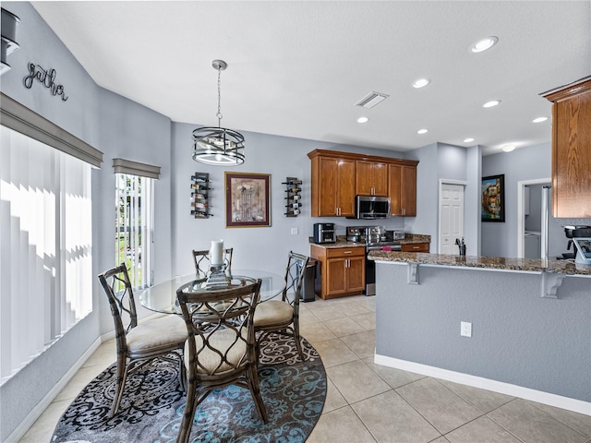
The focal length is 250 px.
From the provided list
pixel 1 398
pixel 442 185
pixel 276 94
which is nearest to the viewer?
pixel 1 398

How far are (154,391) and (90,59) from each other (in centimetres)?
291

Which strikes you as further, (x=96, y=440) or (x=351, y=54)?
(x=351, y=54)

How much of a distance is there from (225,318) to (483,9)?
8.58 ft

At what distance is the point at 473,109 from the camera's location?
10.5 ft

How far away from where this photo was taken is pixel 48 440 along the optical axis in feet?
5.06

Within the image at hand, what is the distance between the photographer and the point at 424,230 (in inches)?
195

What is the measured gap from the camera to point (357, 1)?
158cm

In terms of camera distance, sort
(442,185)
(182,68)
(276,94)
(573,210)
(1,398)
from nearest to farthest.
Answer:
(1,398)
(573,210)
(182,68)
(276,94)
(442,185)

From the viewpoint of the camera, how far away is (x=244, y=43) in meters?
1.98

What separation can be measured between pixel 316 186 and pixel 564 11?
3.18 meters

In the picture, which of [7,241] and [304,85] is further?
[304,85]

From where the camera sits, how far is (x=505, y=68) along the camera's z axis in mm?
2309

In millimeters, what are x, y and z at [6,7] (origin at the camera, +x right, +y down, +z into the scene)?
(-1784, -1322, 1522)

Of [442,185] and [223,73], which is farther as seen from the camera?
[442,185]

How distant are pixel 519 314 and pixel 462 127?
311 centimetres

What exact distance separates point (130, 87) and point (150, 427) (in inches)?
123

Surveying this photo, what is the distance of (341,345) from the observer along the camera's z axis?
2.67m

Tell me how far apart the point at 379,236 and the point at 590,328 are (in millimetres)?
3227

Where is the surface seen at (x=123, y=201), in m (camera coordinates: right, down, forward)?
(-2.10, -0.24, 3.00)

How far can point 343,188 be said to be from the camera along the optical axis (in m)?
4.50

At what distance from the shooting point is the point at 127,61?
222cm

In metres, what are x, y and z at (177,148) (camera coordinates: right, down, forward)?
(-1.78, -1.11, 3.72)
